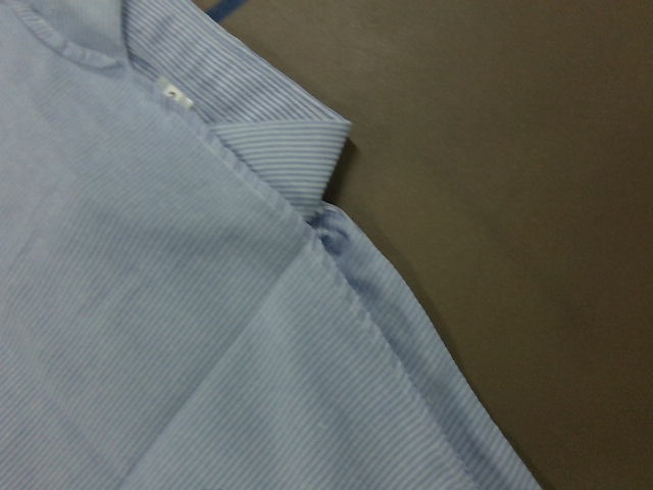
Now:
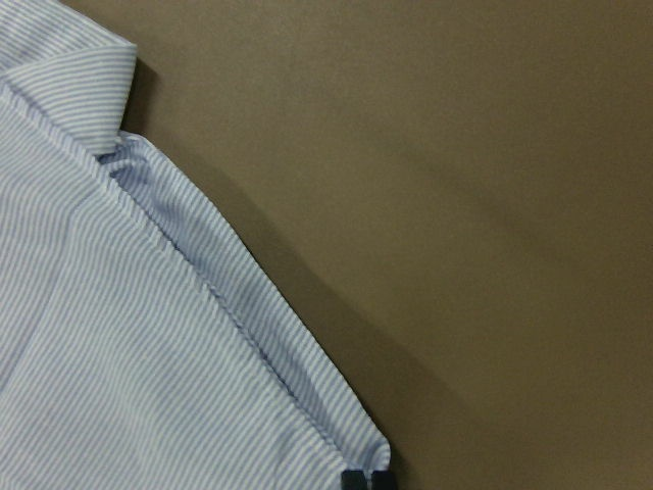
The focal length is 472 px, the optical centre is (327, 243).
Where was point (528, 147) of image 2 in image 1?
out of view
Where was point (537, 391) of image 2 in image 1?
out of view
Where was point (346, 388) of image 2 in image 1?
out of view
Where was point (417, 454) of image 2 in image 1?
out of view
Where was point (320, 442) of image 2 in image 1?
out of view
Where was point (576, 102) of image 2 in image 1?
out of view
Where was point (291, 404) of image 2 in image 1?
out of view
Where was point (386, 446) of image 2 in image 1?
out of view
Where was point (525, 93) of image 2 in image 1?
out of view
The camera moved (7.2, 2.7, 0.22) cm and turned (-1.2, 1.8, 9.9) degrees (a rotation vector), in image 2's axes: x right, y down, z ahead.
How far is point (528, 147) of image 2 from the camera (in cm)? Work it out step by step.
Match in image 1: out of view, so can't triangulate
Depth by eye ≈ 17.2 cm
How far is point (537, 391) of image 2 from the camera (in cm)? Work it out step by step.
Match in image 1: out of view, so can't triangulate
Depth by eye ≈ 16.6 cm
